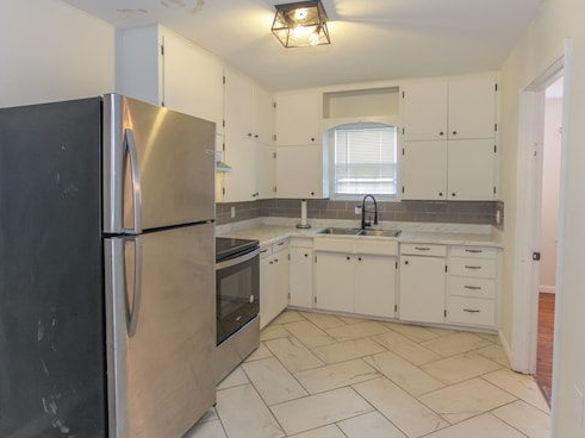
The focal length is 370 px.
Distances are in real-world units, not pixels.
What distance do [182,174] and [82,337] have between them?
0.90m

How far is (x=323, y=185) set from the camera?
14.3ft

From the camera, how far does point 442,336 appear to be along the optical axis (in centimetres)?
359

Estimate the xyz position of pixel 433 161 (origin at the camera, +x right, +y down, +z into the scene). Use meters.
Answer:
(1.47, -0.61, 3.89)

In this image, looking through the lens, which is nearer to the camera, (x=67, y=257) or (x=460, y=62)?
(x=67, y=257)

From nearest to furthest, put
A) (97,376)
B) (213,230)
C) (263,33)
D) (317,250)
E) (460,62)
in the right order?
(97,376)
(213,230)
(263,33)
(460,62)
(317,250)

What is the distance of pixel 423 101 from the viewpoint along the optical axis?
386cm

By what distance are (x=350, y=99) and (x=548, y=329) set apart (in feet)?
10.5

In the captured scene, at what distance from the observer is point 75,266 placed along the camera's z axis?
5.49ft

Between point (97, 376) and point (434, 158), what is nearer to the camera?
point (97, 376)

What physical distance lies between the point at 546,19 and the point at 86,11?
2867mm

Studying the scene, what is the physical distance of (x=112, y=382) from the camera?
64.7 inches

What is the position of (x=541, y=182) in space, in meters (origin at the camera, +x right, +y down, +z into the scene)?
(1.82, -0.27, 2.73)

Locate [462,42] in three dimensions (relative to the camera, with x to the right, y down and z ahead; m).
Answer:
(1.34, -1.40, 2.89)

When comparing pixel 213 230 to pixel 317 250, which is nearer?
pixel 213 230

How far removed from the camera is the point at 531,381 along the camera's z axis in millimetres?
2781

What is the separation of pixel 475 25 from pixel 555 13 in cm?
65

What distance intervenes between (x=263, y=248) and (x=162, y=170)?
1786mm

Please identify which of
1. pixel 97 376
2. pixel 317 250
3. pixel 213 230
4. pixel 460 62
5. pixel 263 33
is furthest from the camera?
pixel 317 250

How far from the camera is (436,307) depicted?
3.73m

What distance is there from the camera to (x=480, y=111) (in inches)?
145

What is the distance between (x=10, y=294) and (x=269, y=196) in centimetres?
284

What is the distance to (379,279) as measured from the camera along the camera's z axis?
3.86 metres
